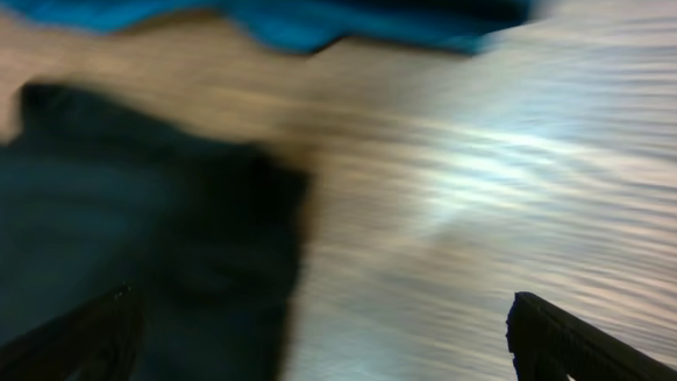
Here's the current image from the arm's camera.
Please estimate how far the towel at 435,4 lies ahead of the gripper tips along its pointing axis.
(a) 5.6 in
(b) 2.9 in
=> b
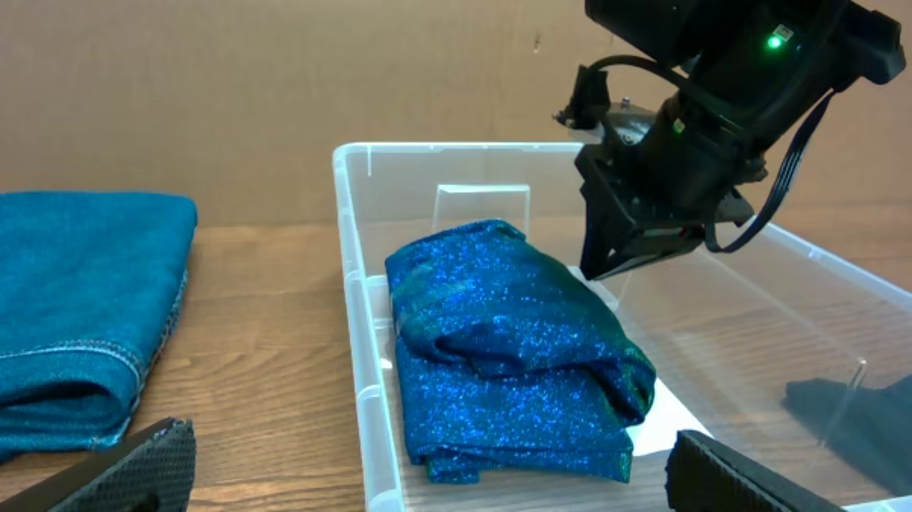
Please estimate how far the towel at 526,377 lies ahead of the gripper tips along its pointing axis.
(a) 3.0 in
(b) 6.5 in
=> b
